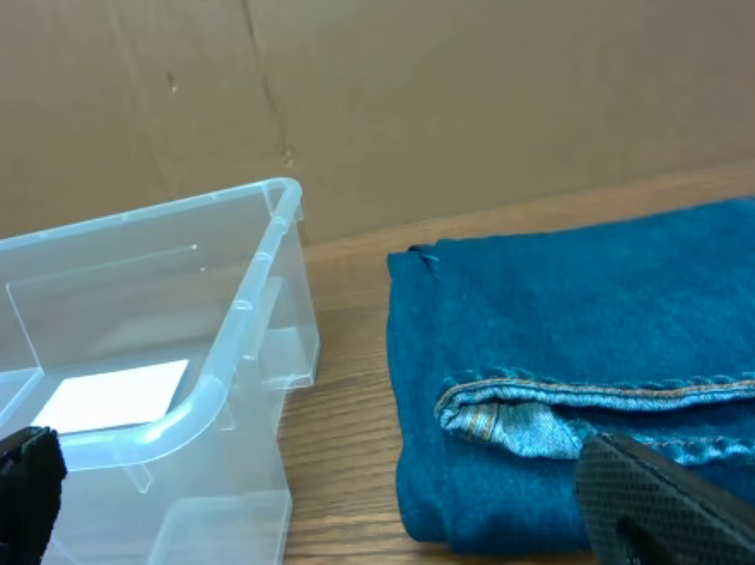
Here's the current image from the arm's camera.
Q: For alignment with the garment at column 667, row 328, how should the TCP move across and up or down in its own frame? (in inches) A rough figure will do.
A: 7 in to the right and 4 in down
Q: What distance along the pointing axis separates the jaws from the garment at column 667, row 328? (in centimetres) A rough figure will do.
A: about 19 cm
